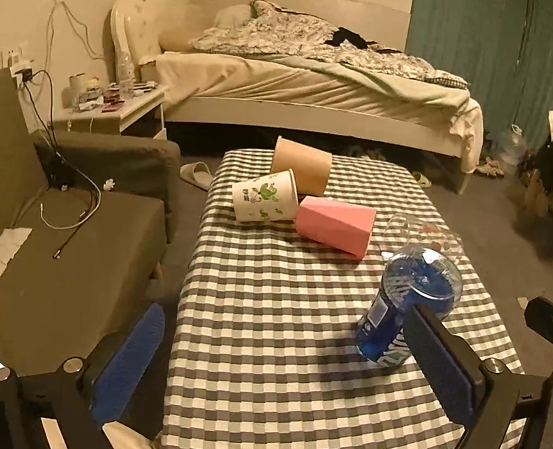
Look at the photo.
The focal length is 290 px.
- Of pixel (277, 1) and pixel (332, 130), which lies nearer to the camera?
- Pixel (332, 130)
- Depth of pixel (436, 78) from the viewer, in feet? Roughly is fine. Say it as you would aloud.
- Four feet
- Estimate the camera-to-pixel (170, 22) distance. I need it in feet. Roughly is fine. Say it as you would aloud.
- Five feet
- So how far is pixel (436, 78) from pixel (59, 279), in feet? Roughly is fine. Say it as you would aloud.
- Six feet
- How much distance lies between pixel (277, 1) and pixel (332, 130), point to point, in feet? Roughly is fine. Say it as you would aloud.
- Six feet
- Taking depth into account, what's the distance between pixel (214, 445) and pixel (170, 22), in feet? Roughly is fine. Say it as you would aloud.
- Seven feet
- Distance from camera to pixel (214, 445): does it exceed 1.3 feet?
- Nope
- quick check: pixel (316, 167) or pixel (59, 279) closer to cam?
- Pixel (316, 167)
